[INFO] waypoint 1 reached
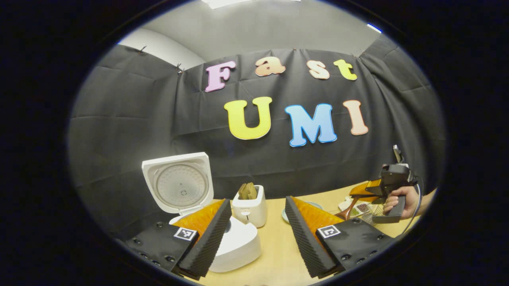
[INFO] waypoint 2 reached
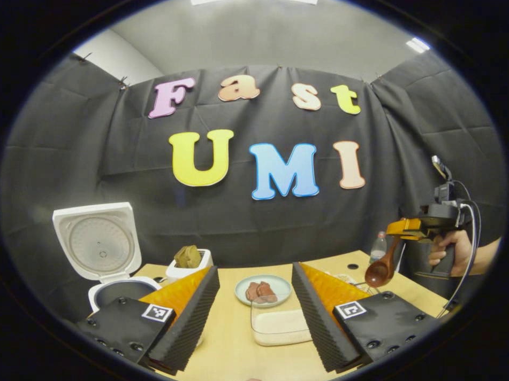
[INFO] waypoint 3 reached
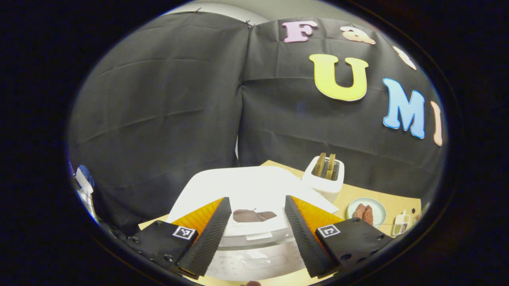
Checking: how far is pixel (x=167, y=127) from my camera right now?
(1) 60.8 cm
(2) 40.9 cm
(1) 60.8 cm
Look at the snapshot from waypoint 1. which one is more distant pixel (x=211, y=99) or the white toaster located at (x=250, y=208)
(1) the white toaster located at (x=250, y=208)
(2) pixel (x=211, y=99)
(2) pixel (x=211, y=99)
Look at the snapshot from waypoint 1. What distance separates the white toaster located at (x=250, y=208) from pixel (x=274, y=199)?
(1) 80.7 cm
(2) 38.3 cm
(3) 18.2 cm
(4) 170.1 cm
(2) 38.3 cm
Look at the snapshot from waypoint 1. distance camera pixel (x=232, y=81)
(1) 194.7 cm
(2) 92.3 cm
(2) 92.3 cm
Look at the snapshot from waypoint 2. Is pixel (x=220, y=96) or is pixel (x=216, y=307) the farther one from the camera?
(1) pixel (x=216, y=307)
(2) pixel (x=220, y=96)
(2) pixel (x=220, y=96)
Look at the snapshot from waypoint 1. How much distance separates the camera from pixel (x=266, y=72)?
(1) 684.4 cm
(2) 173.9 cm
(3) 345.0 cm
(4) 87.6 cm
(4) 87.6 cm
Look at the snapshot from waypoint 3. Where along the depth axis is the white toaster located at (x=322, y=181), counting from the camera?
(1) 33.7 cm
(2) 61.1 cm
(1) 33.7 cm
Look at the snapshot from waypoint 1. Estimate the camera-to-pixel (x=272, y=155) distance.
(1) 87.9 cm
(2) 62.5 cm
(1) 87.9 cm
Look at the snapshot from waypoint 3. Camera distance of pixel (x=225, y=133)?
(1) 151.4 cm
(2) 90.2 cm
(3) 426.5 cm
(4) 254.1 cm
(2) 90.2 cm
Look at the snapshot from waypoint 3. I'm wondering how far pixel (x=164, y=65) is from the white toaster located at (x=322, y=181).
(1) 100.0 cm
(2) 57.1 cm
(1) 100.0 cm
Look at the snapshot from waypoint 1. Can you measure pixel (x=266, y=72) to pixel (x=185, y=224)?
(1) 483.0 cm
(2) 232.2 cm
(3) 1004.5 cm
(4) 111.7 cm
(4) 111.7 cm
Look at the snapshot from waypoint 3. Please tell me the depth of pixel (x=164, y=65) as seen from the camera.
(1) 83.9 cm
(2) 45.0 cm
(2) 45.0 cm
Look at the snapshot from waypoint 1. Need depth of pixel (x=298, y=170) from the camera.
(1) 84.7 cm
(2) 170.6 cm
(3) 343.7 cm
(1) 84.7 cm
